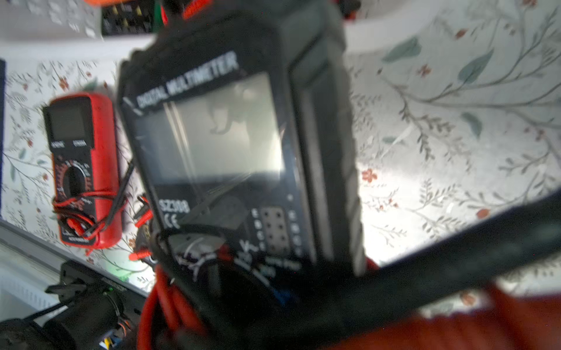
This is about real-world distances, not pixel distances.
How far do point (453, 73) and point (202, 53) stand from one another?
0.778ft

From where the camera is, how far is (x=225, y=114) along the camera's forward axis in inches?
2.00

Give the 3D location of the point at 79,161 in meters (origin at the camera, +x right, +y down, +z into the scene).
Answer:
(-0.245, -0.012, 0.249)

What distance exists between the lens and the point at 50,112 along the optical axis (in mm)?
254

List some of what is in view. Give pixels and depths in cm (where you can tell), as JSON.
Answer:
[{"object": "red multimeter", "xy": [85, 169], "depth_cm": 24.8}, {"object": "black multimeter", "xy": [237, 152]}]

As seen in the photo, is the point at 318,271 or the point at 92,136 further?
the point at 92,136

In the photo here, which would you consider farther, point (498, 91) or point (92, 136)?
point (92, 136)

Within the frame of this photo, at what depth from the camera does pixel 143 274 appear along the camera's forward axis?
11.16 inches

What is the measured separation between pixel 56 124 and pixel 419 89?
42.7 centimetres

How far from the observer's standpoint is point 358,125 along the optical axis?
20.5cm

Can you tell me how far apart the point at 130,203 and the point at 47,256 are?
201mm

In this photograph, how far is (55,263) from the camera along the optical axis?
321mm

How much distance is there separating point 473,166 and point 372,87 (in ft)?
0.383

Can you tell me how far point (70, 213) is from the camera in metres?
0.250

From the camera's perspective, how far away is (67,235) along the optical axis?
262mm

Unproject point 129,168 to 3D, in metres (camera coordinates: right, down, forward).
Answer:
(-0.186, -0.004, 0.256)

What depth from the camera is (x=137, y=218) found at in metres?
0.231

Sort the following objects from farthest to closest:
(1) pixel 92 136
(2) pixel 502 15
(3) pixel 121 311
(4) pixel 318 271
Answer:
(3) pixel 121 311, (1) pixel 92 136, (2) pixel 502 15, (4) pixel 318 271
